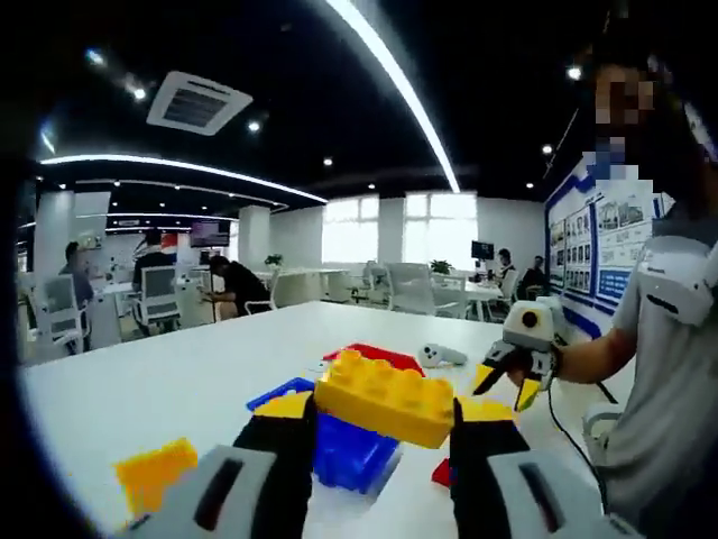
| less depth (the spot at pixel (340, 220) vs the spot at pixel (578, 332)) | the spot at pixel (578, 332) |
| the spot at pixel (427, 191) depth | 15 ft |
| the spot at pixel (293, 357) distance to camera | 2 ft |
